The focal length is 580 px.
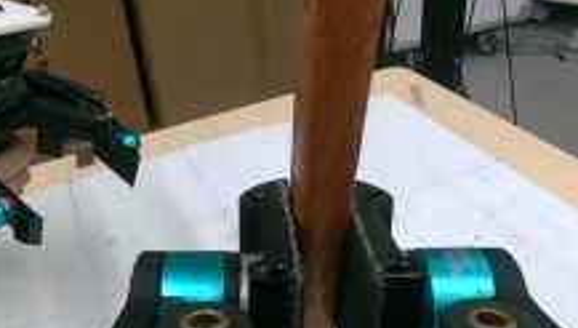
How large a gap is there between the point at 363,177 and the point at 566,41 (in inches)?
93.53

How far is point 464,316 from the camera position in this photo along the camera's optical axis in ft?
0.224

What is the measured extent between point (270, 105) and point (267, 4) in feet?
4.397

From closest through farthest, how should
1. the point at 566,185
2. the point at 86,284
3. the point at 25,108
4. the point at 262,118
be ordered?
1. the point at 25,108
2. the point at 86,284
3. the point at 566,185
4. the point at 262,118

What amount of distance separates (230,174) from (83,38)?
1.496 m

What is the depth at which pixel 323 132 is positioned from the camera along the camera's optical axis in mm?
84

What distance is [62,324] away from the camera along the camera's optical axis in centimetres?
41.6

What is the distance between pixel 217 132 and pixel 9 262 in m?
0.293

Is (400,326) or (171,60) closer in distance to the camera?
(400,326)

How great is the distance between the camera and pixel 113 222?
526 mm

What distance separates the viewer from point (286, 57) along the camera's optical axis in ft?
6.959

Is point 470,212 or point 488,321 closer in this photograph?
point 488,321

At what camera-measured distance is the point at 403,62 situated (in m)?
2.319

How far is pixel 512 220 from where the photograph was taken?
48.4cm

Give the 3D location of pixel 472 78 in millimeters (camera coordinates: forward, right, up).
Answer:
(2378, 724, 333)

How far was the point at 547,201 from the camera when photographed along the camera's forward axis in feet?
1.648

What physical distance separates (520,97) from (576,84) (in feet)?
0.753

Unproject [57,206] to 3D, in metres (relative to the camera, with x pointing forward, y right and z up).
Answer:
(0.555, -0.229, -0.042)

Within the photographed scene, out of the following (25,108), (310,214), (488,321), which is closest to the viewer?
(488,321)

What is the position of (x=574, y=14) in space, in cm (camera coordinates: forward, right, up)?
(287.5, 133.9, 69.8)

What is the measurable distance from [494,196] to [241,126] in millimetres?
311

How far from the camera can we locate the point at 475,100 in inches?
86.50

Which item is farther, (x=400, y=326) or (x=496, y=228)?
(x=496, y=228)
